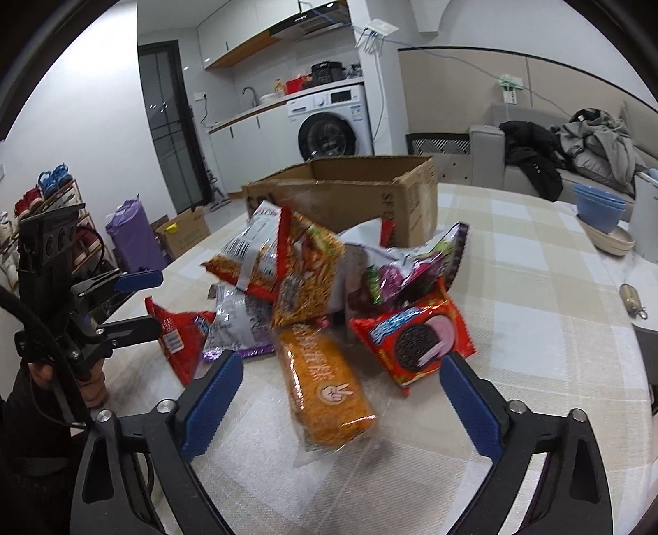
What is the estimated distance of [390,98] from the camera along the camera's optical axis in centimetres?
136.5

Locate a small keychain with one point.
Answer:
[631, 298]

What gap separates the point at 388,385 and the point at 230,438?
0.391 feet

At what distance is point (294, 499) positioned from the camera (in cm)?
10.6

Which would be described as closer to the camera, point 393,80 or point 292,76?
point 393,80

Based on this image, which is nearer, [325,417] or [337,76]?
[325,417]

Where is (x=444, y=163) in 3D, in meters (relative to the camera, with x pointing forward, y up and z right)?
(1.765, 0.999, 0.851)

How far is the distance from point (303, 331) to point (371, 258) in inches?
2.64

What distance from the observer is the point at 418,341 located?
0.483ft

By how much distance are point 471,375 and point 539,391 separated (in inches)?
4.33

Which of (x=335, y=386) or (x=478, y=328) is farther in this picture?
(x=478, y=328)

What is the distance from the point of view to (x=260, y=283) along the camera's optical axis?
191 mm

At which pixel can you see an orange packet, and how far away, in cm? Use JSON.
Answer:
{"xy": [325, 391], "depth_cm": 13.3}

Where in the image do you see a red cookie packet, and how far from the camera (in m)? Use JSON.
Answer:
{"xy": [415, 338], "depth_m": 0.148}

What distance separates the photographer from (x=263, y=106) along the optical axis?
1667 mm

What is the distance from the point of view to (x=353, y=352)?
0.190 meters

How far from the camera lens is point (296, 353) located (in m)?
0.154

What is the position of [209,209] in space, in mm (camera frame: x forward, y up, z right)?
(2373, 822, -1418)

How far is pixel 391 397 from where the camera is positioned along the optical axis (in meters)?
0.155

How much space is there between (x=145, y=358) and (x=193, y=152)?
2737 millimetres
